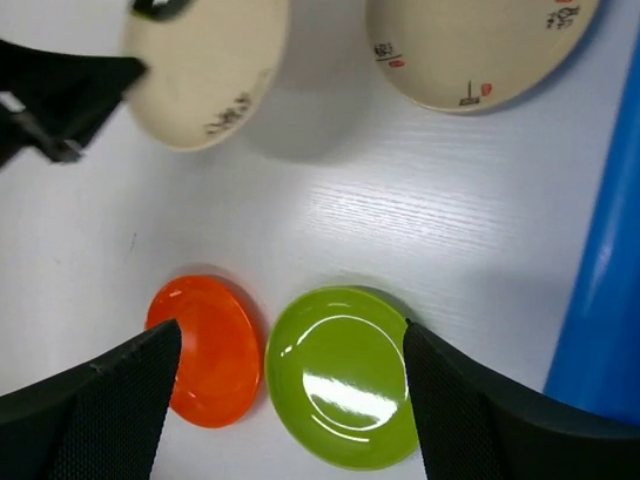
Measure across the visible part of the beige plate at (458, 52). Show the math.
Actual size ≈ 12.9 cm
Opposite edges: (372, 52), (570, 52)
Size in the image = 570 − 372 = 198 px
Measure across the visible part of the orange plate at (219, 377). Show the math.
Actual size ≈ 14.6 cm
Opposite edges: (185, 277), (230, 422)
Size in the image = √((230 − 185)² + (422 − 277)²) = 152 px
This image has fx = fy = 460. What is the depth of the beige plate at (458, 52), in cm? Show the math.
Distance from the camera = focal length × actual size ÷ size in the image = 460 × 12.9 ÷ 198 = 30.0 cm
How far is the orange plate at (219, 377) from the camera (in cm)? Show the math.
Distance from the camera = focal length × actual size ÷ size in the image = 460 × 14.6 ÷ 152 = 44.2 cm
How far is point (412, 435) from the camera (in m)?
0.349
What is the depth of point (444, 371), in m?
0.103
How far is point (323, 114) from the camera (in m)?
0.375
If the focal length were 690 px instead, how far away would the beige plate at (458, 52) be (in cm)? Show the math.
Distance from the camera = focal length × actual size ÷ size in the image = 690 × 12.9 ÷ 198 = 45.0 cm
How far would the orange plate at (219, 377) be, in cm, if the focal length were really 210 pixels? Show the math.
Distance from the camera = focal length × actual size ÷ size in the image = 210 × 14.6 ÷ 152 = 20.2 cm
